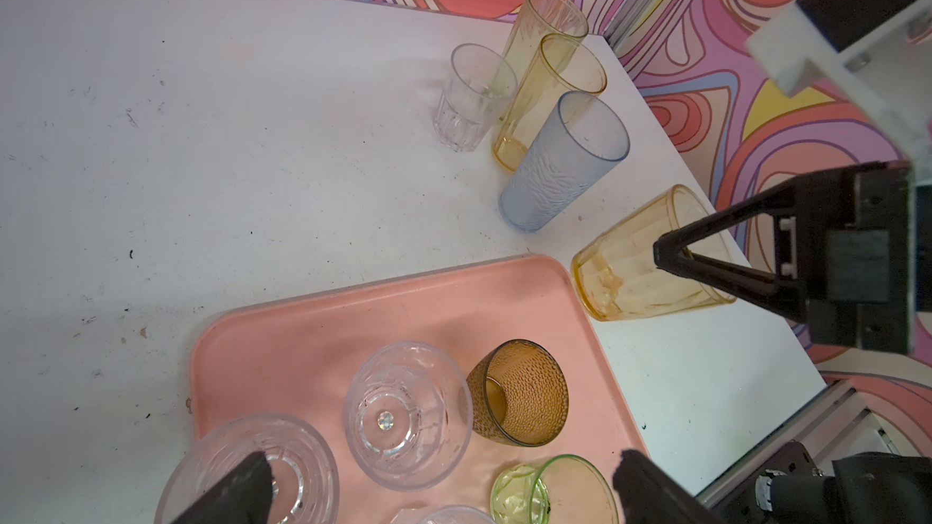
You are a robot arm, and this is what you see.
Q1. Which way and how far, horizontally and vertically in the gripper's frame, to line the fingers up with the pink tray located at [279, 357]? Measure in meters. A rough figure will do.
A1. 0.13 meters left and 0.10 meters down.

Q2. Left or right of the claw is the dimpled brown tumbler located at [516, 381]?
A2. Right.

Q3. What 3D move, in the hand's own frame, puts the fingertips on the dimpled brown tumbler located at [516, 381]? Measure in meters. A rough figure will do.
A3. 0.07 meters right, 0.15 meters down and 0.19 meters forward.

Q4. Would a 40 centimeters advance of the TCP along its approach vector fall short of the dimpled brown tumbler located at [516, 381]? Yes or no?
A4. No.

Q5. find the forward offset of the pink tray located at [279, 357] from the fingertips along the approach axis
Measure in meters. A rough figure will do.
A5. 0.17 meters.

